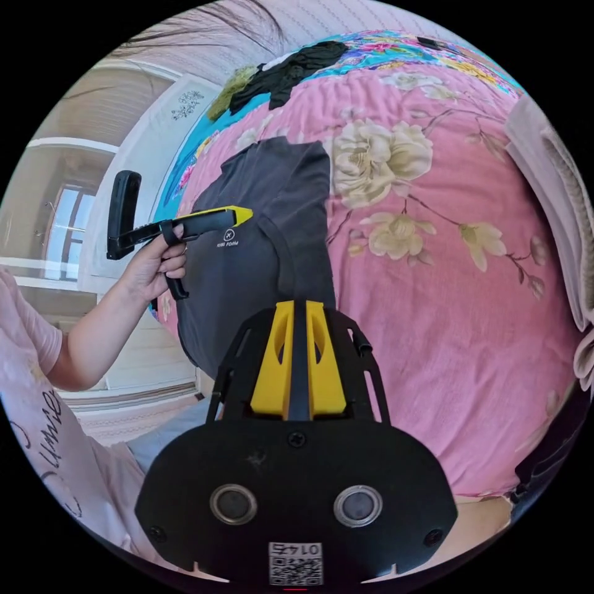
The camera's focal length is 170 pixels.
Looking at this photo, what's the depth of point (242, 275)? 276 millimeters
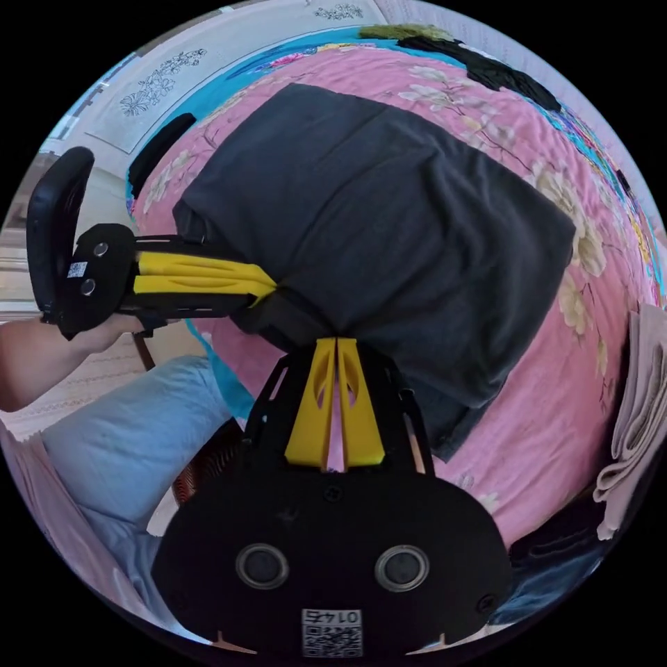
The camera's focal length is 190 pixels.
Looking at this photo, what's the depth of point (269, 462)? 56 millimeters
